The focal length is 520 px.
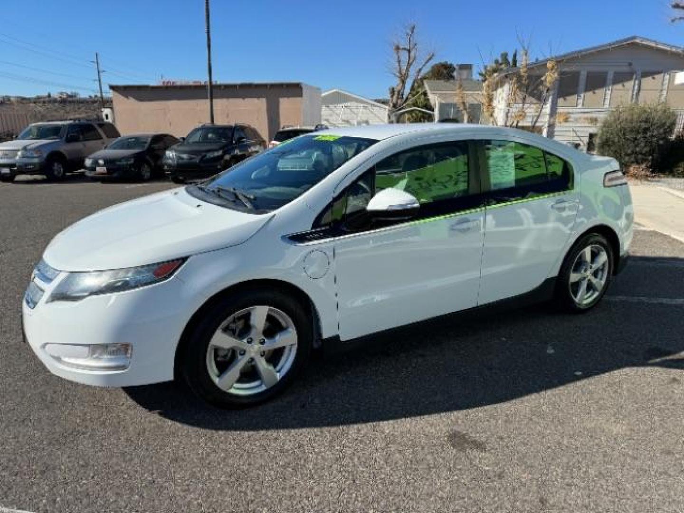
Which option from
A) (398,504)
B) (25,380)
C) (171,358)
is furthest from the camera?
(25,380)

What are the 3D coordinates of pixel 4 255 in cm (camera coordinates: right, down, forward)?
(-413, -1, 641)

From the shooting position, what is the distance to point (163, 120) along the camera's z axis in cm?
2984

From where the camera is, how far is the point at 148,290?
261 centimetres

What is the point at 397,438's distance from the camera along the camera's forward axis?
2768 millimetres

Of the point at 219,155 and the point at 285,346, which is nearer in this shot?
the point at 285,346

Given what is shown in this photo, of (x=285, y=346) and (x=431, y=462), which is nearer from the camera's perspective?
(x=431, y=462)

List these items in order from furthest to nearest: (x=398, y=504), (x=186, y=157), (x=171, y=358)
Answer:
(x=186, y=157) → (x=171, y=358) → (x=398, y=504)

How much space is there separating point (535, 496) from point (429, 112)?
122 ft

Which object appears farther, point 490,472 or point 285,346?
point 285,346

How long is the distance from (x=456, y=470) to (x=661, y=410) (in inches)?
55.3

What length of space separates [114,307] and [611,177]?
12.7 feet

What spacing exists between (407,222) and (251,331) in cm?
114

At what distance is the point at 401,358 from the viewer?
3635 mm

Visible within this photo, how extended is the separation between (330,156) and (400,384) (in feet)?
5.04

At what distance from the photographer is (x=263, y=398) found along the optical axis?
3057mm

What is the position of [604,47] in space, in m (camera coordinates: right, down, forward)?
(10.67, -8.49, 21.33)

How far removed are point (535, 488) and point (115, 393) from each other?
7.89 feet

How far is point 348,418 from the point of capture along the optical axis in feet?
9.70

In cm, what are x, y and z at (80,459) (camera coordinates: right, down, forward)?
(-129, 100, 259)

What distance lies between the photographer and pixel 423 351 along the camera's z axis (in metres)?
3.74

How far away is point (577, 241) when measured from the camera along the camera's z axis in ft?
13.6

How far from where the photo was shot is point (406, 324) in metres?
3.40
